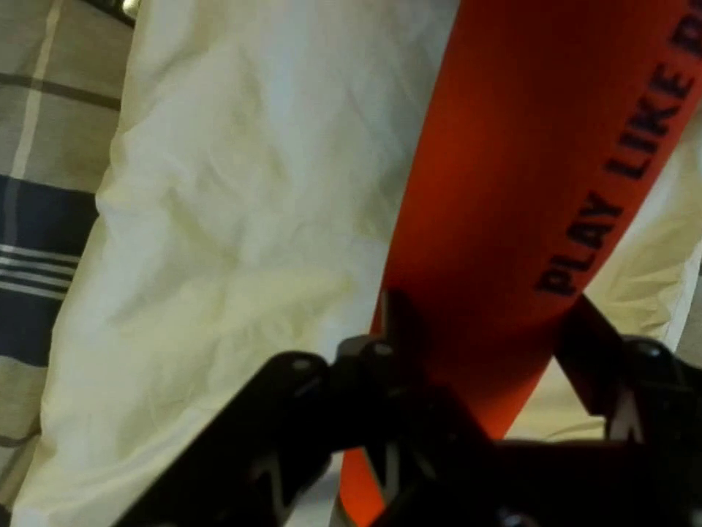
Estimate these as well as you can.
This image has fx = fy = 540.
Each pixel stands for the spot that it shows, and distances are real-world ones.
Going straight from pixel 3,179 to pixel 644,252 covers 52.7 cm.
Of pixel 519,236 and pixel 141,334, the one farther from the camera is pixel 141,334.
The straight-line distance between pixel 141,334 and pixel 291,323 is 12.6 cm.
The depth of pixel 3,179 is 46.4 cm.
